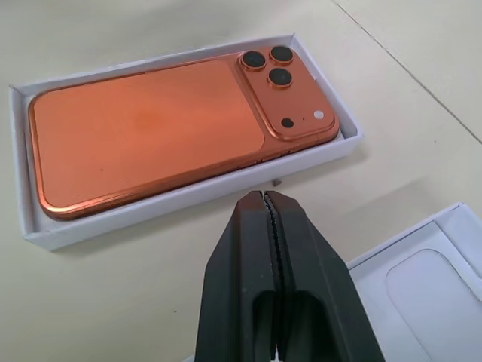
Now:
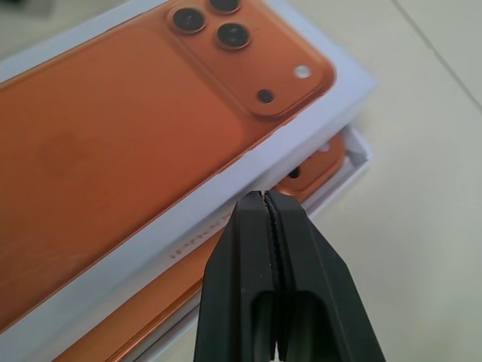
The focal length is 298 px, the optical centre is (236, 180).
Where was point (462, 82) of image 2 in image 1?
out of view
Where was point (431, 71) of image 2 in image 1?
out of view
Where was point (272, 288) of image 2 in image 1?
on the gripper
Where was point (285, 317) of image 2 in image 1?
on the gripper
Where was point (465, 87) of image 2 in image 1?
out of view
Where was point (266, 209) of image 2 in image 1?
on the gripper
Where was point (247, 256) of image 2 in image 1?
on the gripper
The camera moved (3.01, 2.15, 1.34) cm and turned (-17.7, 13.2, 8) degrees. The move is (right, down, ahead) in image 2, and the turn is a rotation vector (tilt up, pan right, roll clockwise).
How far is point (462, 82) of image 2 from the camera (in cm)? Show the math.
In image 1: out of view, so can't triangulate
Depth by eye ≈ 21.8 cm
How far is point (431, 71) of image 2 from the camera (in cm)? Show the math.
In image 1: out of view, so can't triangulate
Depth by eye ≈ 21.3 cm
